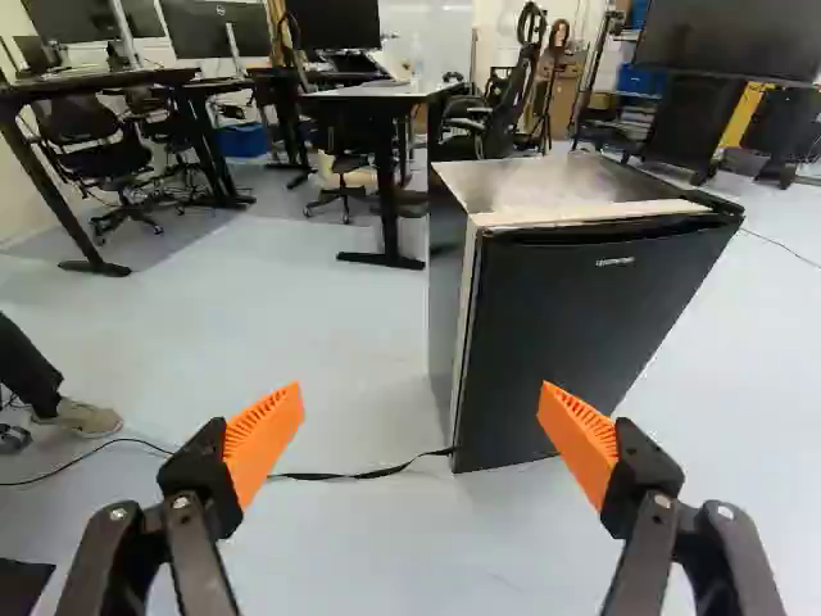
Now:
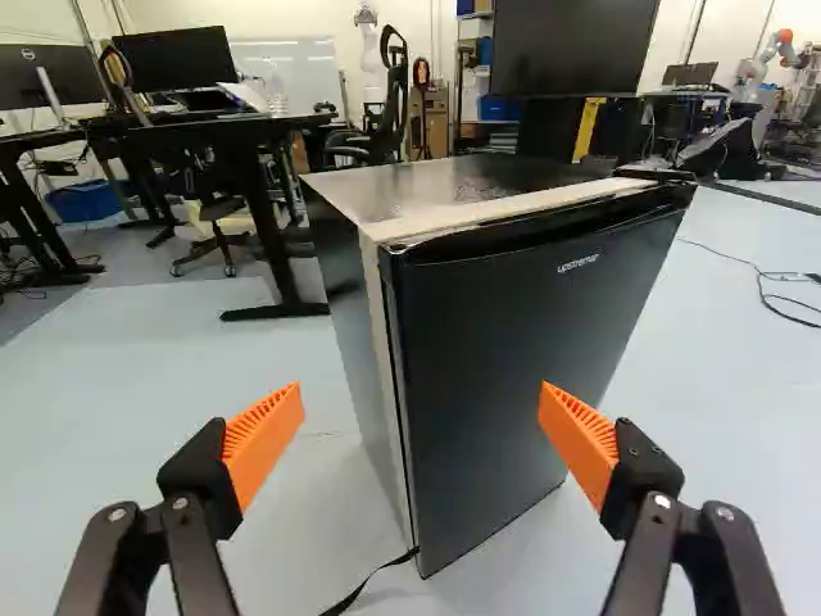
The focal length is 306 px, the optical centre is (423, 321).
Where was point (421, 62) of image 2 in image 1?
[561, 24]
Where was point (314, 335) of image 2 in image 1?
[408, 285]
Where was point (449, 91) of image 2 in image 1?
[587, 55]
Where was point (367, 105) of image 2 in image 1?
[494, 69]
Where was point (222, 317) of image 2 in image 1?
[337, 257]
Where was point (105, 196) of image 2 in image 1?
[259, 138]
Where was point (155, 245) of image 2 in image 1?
[293, 187]
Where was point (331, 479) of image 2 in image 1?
[401, 392]
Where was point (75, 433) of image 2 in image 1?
[235, 317]
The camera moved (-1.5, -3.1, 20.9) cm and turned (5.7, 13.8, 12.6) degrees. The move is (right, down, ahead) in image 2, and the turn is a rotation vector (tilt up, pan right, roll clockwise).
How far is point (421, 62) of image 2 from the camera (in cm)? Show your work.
In image 1: (561, 24)
Lens distortion: too large to triangulate
Depth ≈ 337.8 cm
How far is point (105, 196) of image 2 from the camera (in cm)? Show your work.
In image 1: (259, 138)
Lens distortion: too large to triangulate
Depth ≈ 346.8 cm
